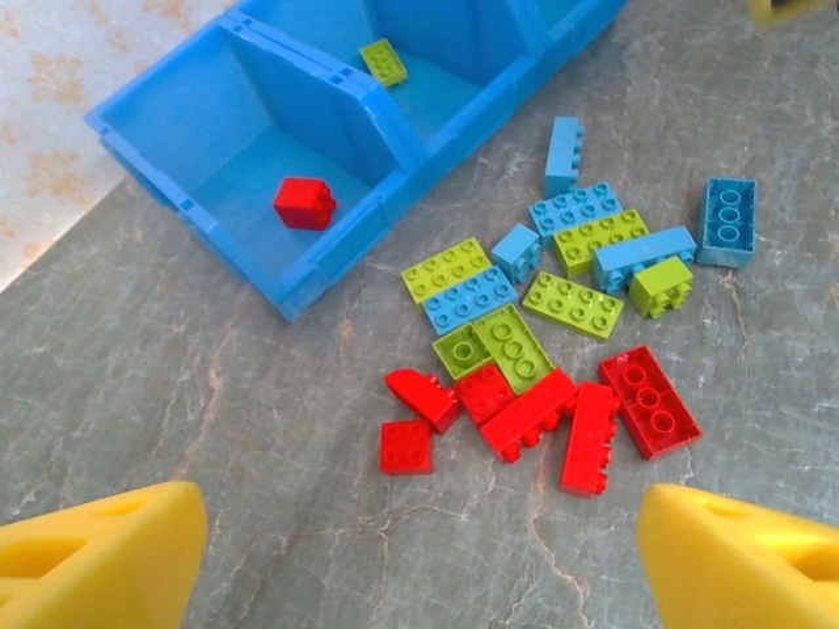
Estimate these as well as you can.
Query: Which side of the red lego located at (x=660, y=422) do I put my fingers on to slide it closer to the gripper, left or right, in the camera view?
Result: Right
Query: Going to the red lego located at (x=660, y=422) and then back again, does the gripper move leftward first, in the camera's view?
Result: No
